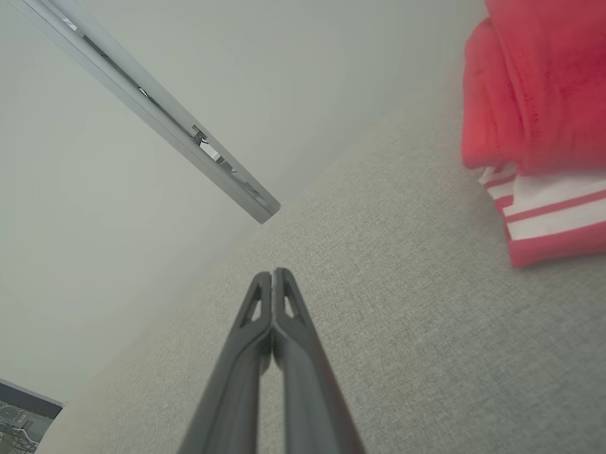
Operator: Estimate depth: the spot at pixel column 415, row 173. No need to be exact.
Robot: Along the camera's viewing axis, the spot at pixel column 415, row 173 is 281 mm out.
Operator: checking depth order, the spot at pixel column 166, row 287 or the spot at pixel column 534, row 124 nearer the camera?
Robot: Looking at the spot at pixel column 166, row 287 and the spot at pixel column 534, row 124, the camera sits closer to the spot at pixel column 534, row 124.
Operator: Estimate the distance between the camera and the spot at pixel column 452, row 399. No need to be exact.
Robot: From the viewpoint of this photo, the spot at pixel column 452, row 399 is 153 mm away.
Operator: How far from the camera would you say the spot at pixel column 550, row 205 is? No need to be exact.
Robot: The camera is separated from the spot at pixel column 550, row 205 by 153 mm.
